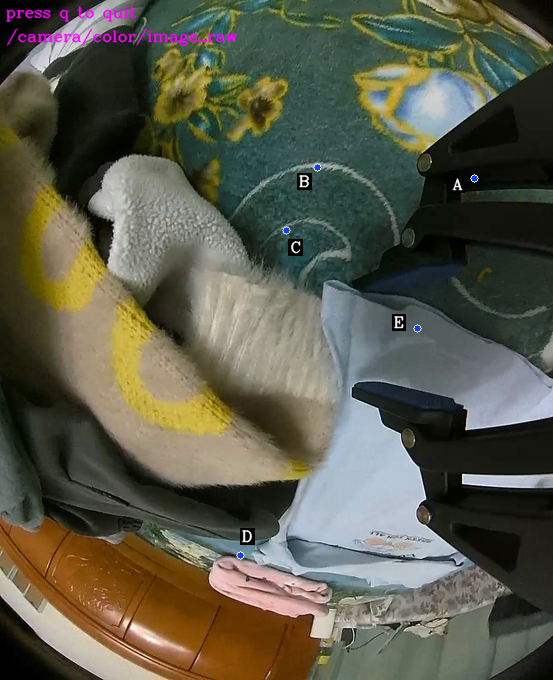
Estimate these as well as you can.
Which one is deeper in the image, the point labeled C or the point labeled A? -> point labeled C
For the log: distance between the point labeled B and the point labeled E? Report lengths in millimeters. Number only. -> 106
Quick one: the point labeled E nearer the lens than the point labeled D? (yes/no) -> Yes.
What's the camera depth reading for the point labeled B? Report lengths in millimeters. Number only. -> 113
